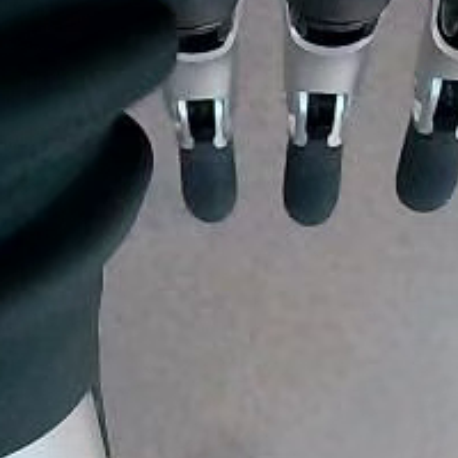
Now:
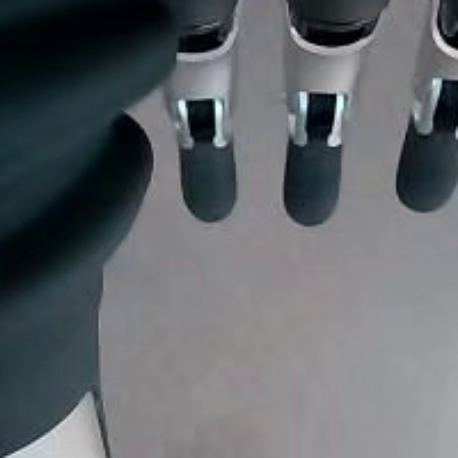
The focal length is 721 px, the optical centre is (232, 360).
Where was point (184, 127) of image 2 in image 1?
on the gripper
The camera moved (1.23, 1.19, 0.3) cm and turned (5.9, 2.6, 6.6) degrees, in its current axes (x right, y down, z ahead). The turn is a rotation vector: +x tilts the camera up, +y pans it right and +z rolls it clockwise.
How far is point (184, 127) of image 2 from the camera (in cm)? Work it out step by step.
Same point in image 1: it moves with the camera, so can't triangulate
Depth by eye ≈ 16.3 cm
